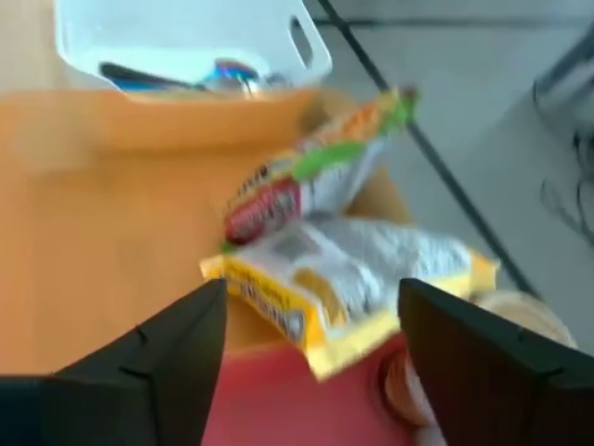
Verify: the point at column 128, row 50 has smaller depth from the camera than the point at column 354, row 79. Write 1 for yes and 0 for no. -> 1
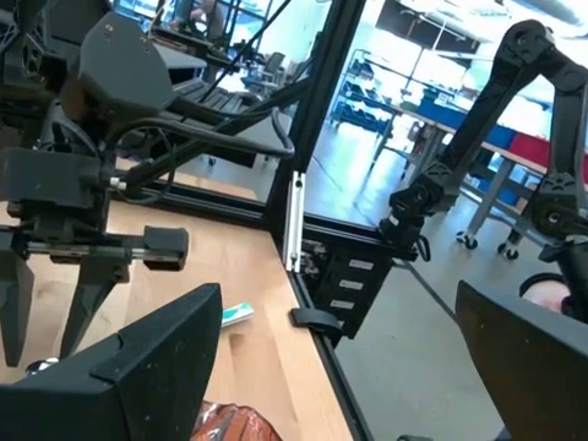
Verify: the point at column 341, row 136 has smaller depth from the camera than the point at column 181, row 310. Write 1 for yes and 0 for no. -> 0
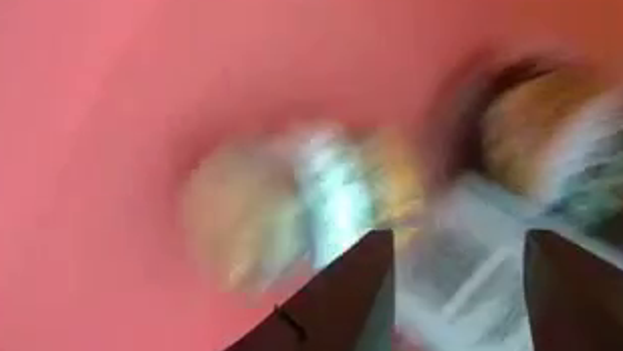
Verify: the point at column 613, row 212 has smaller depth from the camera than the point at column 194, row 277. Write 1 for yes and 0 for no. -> 1
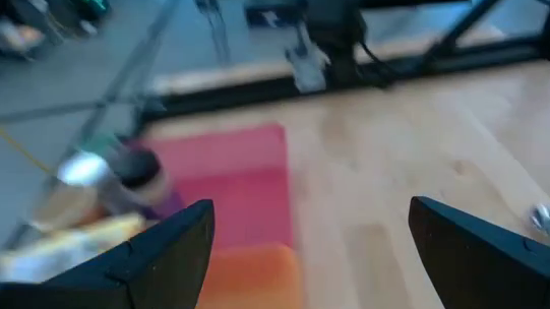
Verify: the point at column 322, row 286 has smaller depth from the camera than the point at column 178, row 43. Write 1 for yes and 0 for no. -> 1
